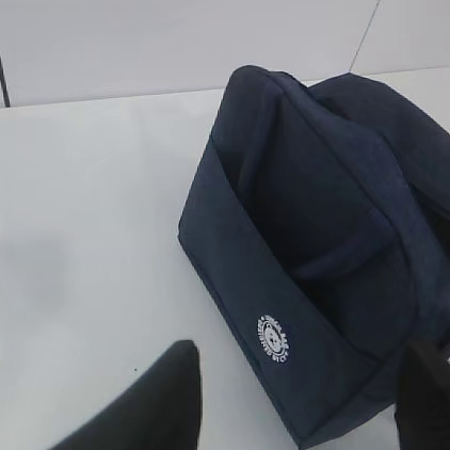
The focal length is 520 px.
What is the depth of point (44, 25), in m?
0.47
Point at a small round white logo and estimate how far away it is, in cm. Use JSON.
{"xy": [274, 341], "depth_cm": 35.8}
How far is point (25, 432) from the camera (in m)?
0.34
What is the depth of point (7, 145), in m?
0.47
